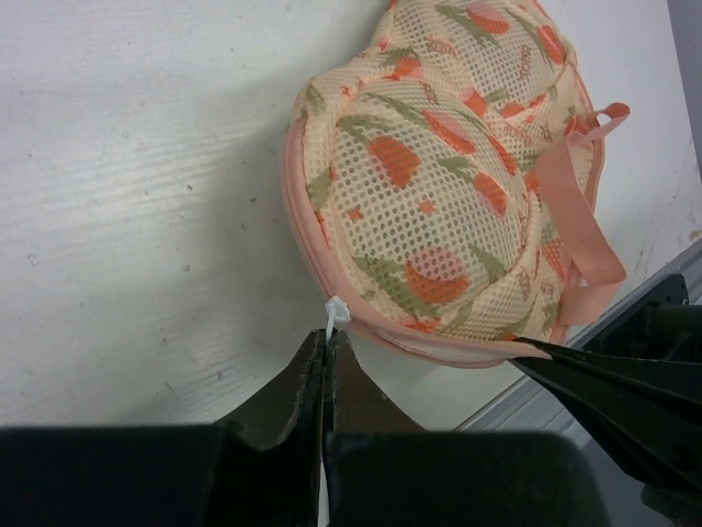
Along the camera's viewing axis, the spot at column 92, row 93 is 0.189 m out.
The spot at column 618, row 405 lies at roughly 0.167 m from the camera.
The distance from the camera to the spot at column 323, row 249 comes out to 0.151 m.
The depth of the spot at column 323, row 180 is 0.160 m.
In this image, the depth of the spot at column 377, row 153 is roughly 0.166 m.
